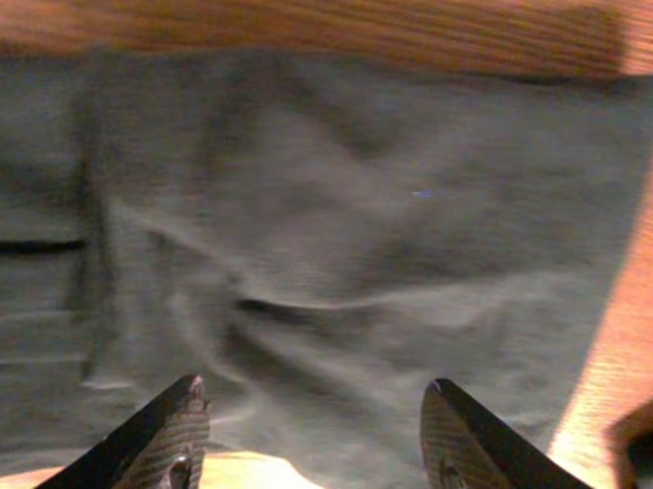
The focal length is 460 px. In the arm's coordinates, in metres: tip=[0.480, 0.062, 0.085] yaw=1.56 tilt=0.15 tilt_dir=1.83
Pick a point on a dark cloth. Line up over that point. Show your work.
Dark cloth: pixel (322, 228)
Where the gripper would land: (284, 261)
Error right in the image ≈ 0.013 m
Error up in the image ≈ 0.011 m
Image right, in the arm's axes = (cos(yaw), sin(yaw)) = (cos(1.56), sin(1.56)) = (0.011, 1.000)
Image up, in the arm's axes = (-sin(yaw), cos(yaw)) = (-1.000, 0.011)
Move = error right × image right + error up × image up = 0.013 × (0.011, 1.000) + 0.011 × (-1.000, 0.011) = (-0.011, 0.013) m
Goal = tip + move = (0.480, 0.062) + (-0.011, 0.013) = (0.469, 0.075) m
Distance to move = √((-0.011)² + 0.013²) = 0.017 m
Lined up before moving (within 0.02 m)? 0.017 < 0.02, so yes
